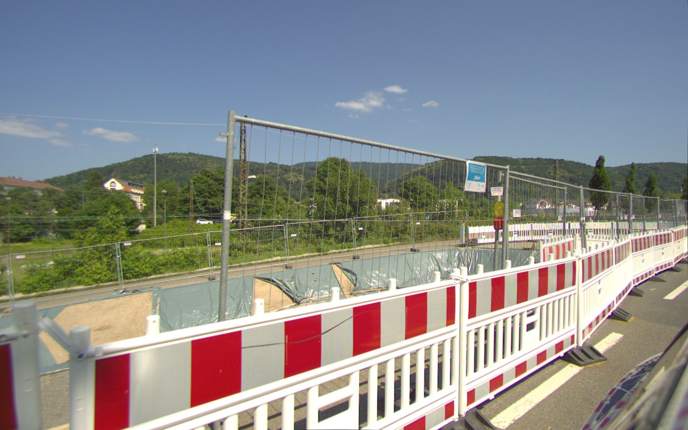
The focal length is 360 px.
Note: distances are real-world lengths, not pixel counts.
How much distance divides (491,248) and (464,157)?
1590cm

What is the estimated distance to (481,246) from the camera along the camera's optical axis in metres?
19.2

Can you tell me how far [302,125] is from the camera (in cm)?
241

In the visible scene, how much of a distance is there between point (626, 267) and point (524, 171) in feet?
10.2

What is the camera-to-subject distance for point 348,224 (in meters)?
23.3

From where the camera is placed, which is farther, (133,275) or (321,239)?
(321,239)

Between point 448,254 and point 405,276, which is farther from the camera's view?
point 448,254

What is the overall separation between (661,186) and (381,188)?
4776cm

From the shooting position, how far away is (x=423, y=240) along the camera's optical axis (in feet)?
77.4

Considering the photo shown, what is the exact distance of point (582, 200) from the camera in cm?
643

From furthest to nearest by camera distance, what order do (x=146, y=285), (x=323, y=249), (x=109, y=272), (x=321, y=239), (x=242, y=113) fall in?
(x=321, y=239) → (x=323, y=249) → (x=109, y=272) → (x=146, y=285) → (x=242, y=113)

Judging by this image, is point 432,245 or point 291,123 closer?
point 291,123

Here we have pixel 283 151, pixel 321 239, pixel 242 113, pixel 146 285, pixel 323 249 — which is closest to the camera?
pixel 242 113

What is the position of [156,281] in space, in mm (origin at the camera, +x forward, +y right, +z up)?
(16668, -8600, -3200)

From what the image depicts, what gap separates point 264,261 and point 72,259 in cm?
941

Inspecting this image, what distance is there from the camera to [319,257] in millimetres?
19912

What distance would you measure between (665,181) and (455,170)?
47.1m

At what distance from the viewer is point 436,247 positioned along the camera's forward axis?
19.8 metres

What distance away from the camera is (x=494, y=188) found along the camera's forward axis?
4.02 metres

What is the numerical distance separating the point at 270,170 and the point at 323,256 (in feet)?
60.2

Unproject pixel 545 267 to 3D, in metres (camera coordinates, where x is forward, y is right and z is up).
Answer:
(5.16, 2.99, -0.80)

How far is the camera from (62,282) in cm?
1739

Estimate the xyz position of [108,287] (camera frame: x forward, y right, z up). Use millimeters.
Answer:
(16655, -10833, -3460)
